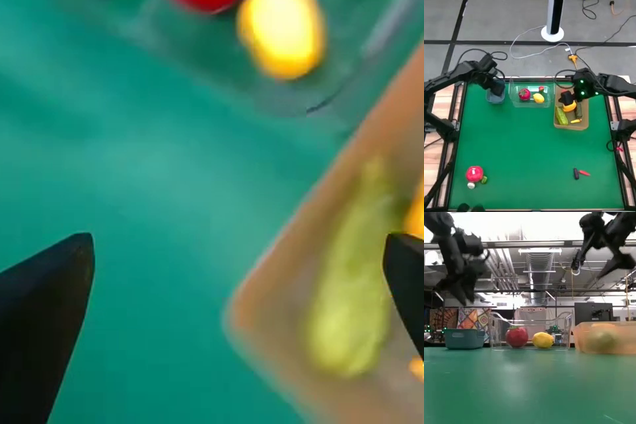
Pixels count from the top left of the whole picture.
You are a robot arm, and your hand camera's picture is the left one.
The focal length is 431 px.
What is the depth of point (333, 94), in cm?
30.9
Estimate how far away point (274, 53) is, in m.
0.29
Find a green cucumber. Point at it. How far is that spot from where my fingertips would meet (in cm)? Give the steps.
Where the fingertips would meet: pixel (250, 257), depth: about 10.9 cm
Green cucumber: pixel (350, 287), depth: about 24.3 cm
Forward = object depth - fingertip depth = 24.3 - 10.9 = 13.4 cm
Right of the fingertips: about 7.0 cm
Down from the fingertips: about 4.0 cm
Total distance = sqrt(forward^2 + right^2 + down^2) = sqrt(13.4^2 + 7.0^2 + 4.0^2) = 15.6 cm
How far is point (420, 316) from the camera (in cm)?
9.3
